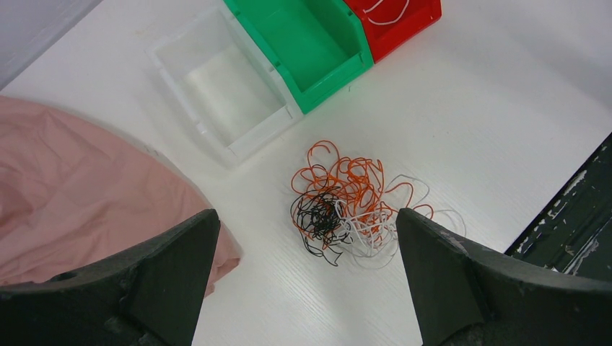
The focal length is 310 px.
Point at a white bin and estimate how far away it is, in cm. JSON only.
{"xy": [221, 77], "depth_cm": 46.6}
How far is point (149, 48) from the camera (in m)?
0.394
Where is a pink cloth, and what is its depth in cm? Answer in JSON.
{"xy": [92, 197], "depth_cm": 39.8}
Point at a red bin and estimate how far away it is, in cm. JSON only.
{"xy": [394, 21], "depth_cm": 45.4}
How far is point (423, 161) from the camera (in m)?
0.433
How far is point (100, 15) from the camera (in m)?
0.495
